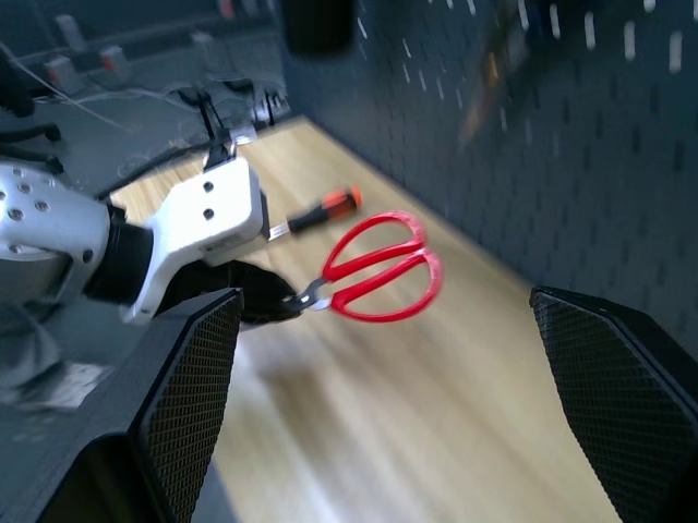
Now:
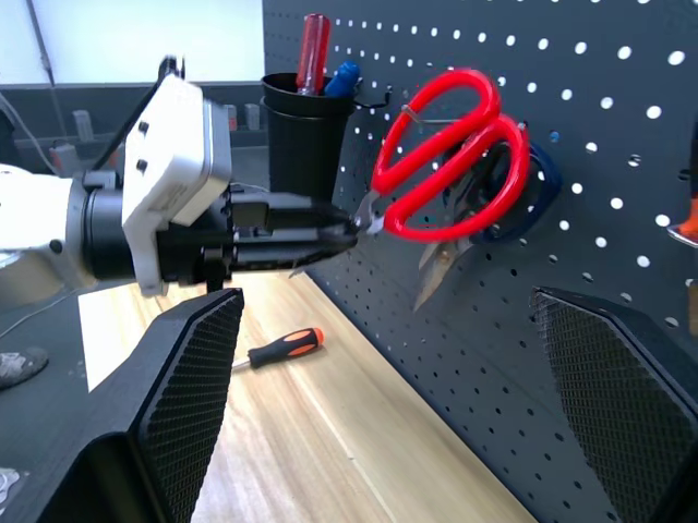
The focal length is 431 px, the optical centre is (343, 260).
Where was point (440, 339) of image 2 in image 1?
[485, 181]
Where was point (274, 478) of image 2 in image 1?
[331, 331]
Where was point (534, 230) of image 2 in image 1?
[605, 13]
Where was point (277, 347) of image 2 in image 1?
[316, 214]
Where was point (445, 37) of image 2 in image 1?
out of view
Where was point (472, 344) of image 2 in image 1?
[523, 179]
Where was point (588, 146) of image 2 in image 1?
out of view
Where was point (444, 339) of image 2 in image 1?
[490, 180]
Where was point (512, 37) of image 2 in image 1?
out of view
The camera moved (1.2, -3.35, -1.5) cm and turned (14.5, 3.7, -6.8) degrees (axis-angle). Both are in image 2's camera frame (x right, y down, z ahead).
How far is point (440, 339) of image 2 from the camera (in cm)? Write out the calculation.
Match in image 1: (485, 181)
Lens distortion: small
With the camera's turn undone = (485, 181) rotated by (-14.5, -3.7, 6.8) degrees = (455, 306)
Parallax in y = 306 - 339 = -33 px
Pixels from centre = 306 - 260 = 46 px
Depth = (focal length × move down - pixels from centre × move ahead) / parallax = (431 × (-3.35) - 46 × (-1.5)) / (-33) = (-1443.85 - (-69)) / (-33) = -1374.85 / (-33) = 41.7 cm
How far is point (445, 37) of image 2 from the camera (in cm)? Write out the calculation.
Match in image 1: out of view, so can't triangulate
Depth ≈ 29.6 cm
